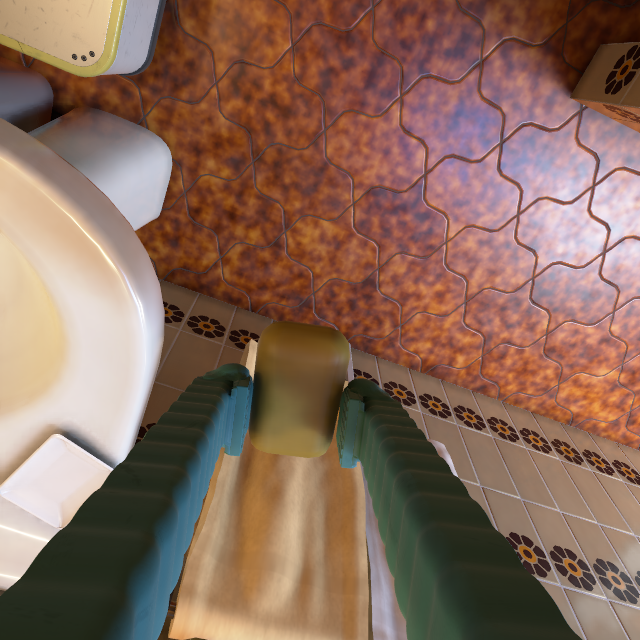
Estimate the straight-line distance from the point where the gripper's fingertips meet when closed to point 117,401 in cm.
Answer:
25.3

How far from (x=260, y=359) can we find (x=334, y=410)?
5.5cm

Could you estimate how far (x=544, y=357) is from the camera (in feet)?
4.507

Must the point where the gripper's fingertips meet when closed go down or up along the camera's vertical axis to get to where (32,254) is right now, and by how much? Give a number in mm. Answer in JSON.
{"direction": "up", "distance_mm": 109}

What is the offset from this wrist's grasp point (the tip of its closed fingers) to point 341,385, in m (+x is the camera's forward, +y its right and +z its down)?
(-0.009, 0.027, -0.018)

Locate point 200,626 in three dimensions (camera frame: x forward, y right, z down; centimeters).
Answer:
(51.3, -12.3, 31.5)

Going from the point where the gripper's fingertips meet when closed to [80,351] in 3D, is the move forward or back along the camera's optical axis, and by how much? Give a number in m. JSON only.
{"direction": "forward", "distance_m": 0.155}

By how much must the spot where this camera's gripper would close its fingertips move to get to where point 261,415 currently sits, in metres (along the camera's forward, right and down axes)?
(-0.003, -0.020, 0.001)

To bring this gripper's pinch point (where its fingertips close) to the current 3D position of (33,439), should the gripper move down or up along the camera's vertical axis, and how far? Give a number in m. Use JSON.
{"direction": "down", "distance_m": 0.064}

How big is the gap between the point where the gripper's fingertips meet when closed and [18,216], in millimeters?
281

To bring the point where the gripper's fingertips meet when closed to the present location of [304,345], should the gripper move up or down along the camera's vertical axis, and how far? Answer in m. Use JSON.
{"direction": "up", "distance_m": 0.041}

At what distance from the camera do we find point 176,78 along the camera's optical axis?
1.054 meters

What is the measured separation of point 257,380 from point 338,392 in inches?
1.87

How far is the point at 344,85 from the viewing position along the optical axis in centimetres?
106.1

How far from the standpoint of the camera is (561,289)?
1280mm

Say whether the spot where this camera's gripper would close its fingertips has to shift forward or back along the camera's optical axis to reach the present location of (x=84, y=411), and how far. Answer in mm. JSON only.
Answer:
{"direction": "forward", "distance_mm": 186}

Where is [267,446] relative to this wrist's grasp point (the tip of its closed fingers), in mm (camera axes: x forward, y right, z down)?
(6, -17, 22)

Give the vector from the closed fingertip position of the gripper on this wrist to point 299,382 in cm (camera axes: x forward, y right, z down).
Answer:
(-1.7, 0.3, -2.0)

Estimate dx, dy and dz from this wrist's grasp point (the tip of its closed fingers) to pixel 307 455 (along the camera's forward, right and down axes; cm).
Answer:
(1.0, 0.7, 2.8)

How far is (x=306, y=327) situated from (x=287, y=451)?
0.081m
